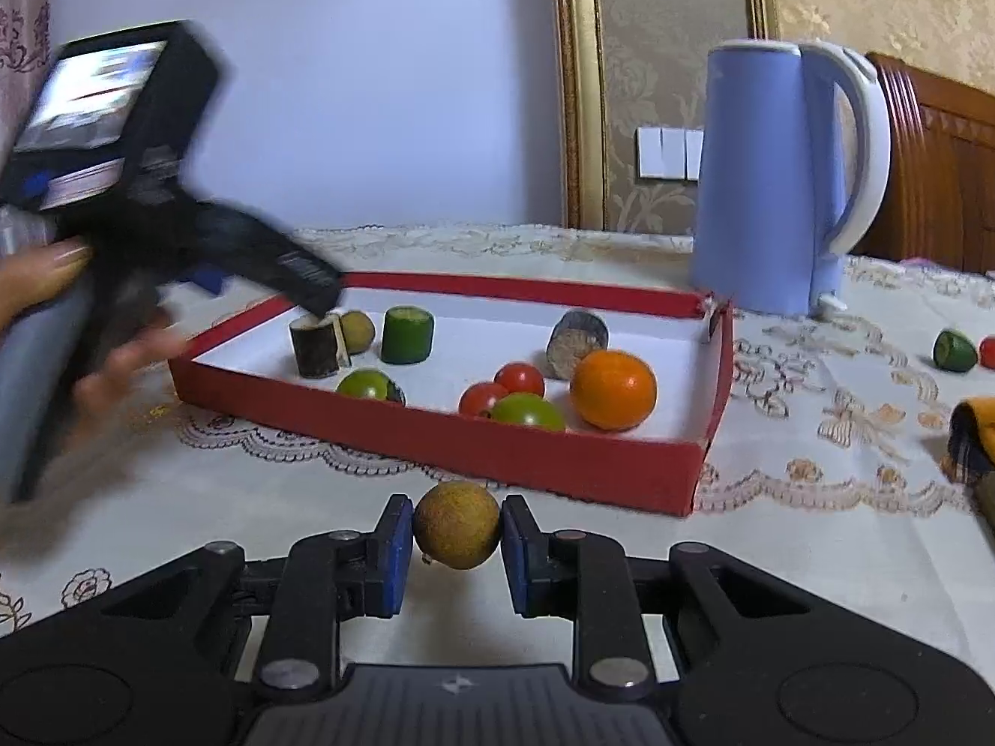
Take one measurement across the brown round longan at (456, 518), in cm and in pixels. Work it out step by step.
Actual span: about 2.2 cm
Edge pixels: (456, 480), (456, 570)
Apparent span = 570 - 480 = 90 px
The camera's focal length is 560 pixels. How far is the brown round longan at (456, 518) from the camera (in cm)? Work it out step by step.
Depth = focal length * actual span / apparent span = 560 * 2.2 / 90 = 13.7 cm
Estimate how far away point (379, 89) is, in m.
0.987
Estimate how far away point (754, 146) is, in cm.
37.7
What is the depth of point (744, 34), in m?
0.765
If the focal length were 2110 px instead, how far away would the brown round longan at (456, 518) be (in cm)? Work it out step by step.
Depth = focal length * actual span / apparent span = 2110 * 2.2 / 90 = 51.6 cm
